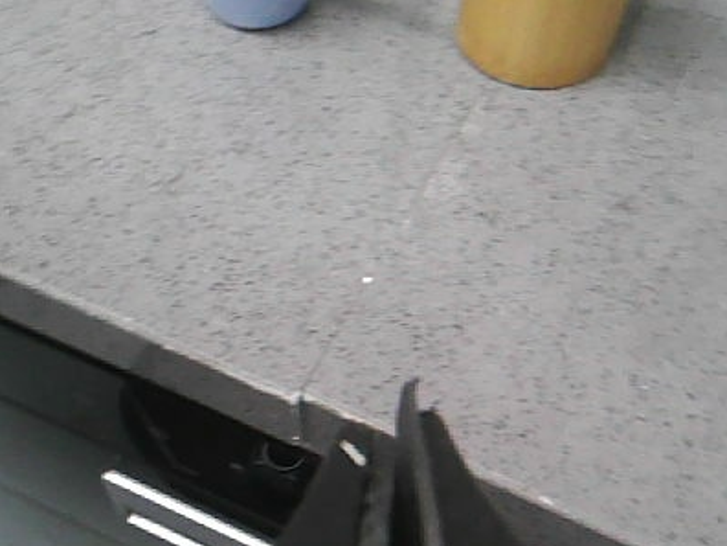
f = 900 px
Input: Am I right that the spot at pixel (x=509, y=87) is closer to the camera than the spot at pixel (x=513, y=322), or not? Answer yes or no.
Output: no
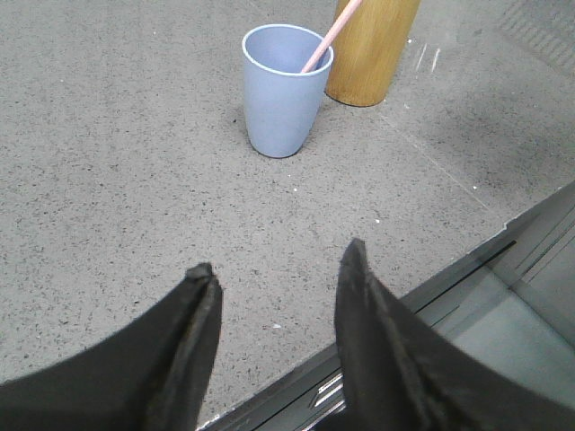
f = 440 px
Input: Am I right that the spot at pixel (x=209, y=178) is closer to the camera than the spot at pixel (x=538, y=336), or not? Answer yes or no.
Output: yes
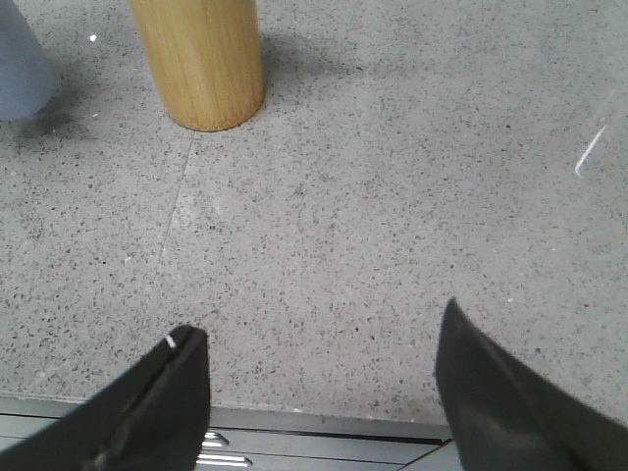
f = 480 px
Input: Am I right that the spot at pixel (x=165, y=170) is closer to the camera than the spot at pixel (x=196, y=427), or not? Answer yes or no.
Output: no
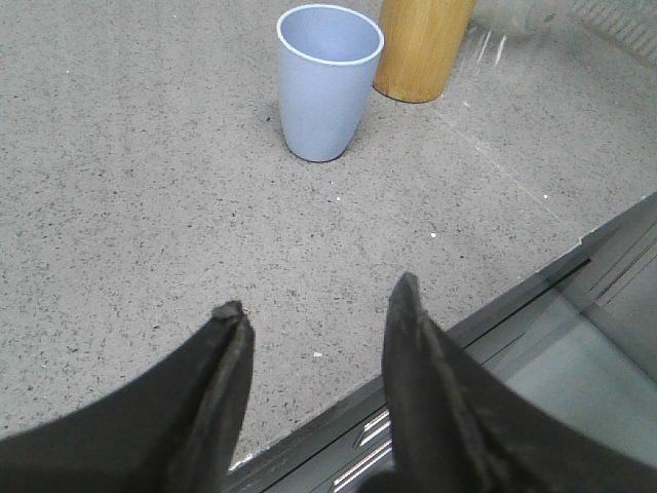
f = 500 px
Input: Am I right that the spot at pixel (x=35, y=72) is closer to the camera than the spot at pixel (x=358, y=267), or not? Answer yes or no.
Output: no
